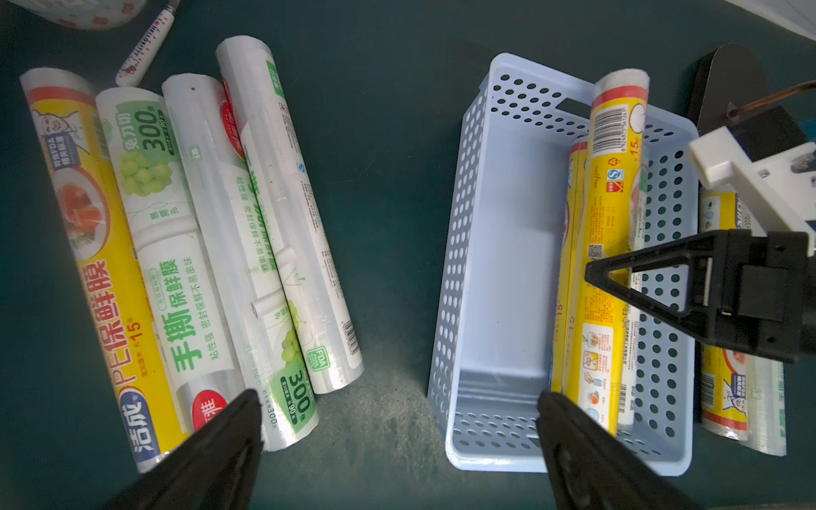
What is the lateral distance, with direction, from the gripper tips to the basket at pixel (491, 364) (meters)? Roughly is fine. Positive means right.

0.10

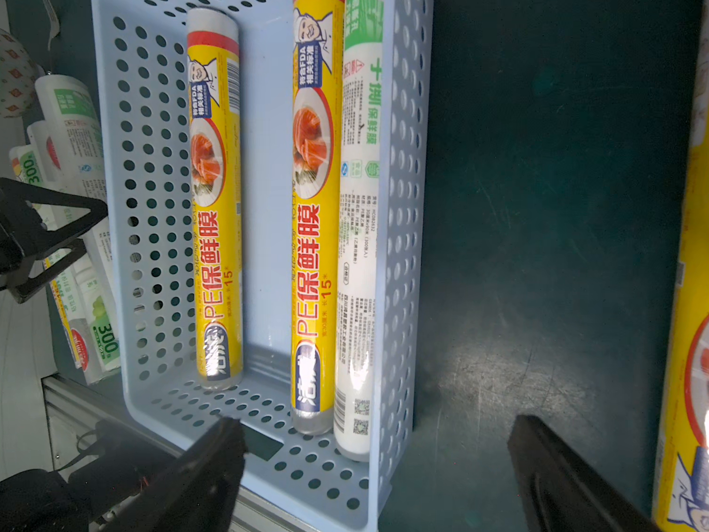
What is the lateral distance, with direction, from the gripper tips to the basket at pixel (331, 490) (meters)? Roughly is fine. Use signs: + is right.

-0.03

